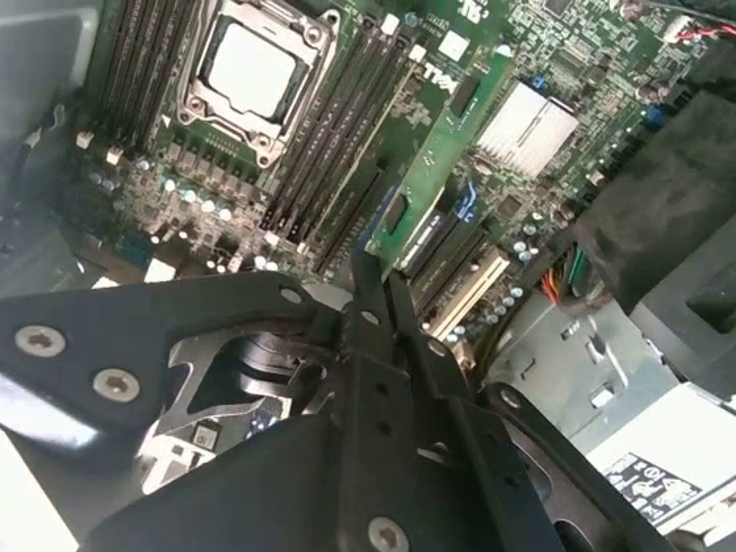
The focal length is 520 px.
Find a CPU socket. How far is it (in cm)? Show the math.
Pixel: (255, 75)
Opposite edges: (192, 56), (315, 93)
Size in pixels = √((315 − 192)² + (93 − 56)²) = 128 px
Physical size ≈ 7.6 cm
Depth = focal length × physical size / size in pixels = 520 × 7.6 / 128 = 30.9 cm
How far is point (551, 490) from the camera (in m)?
0.11
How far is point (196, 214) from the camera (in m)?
0.37
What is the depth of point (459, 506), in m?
0.09
